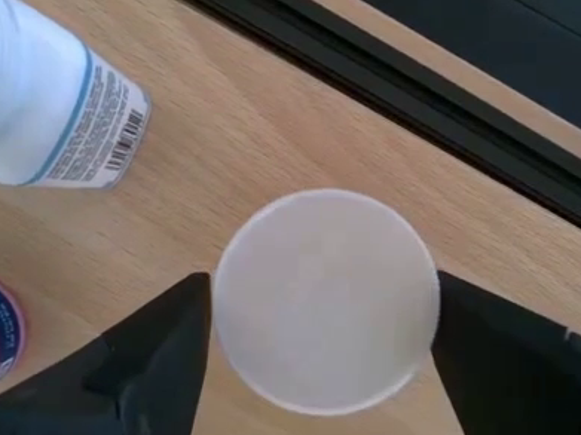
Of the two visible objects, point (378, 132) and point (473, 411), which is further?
point (378, 132)

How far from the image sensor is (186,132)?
0.156 meters

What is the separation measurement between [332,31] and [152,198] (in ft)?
0.294

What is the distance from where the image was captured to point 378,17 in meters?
0.188

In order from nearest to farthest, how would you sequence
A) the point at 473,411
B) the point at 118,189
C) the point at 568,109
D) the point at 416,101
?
the point at 473,411
the point at 118,189
the point at 416,101
the point at 568,109

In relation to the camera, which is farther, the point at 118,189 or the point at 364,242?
the point at 118,189

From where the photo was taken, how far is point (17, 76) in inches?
3.39

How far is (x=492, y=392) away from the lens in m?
0.079

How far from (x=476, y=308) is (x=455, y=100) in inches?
4.57

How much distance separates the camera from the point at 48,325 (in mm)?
157

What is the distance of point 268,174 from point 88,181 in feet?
0.180

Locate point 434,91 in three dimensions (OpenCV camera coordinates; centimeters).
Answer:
(5.3, -4.7, 18.0)

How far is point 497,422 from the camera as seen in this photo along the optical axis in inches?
3.07

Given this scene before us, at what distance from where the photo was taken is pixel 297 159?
15.7 centimetres

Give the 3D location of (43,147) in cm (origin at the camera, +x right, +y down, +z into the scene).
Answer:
(-5.2, -1.5, 9.9)

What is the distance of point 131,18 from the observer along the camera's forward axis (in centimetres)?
15.4

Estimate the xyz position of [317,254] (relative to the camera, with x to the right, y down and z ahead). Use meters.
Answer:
(0.005, 0.007, 0.092)

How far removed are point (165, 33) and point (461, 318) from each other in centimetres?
12.5

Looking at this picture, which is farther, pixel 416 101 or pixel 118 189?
pixel 416 101

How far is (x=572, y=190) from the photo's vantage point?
183mm

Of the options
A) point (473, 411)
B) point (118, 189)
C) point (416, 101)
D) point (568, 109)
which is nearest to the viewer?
point (473, 411)

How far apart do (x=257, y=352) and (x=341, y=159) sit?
0.082 metres

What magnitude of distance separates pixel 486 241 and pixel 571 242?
0.091ft
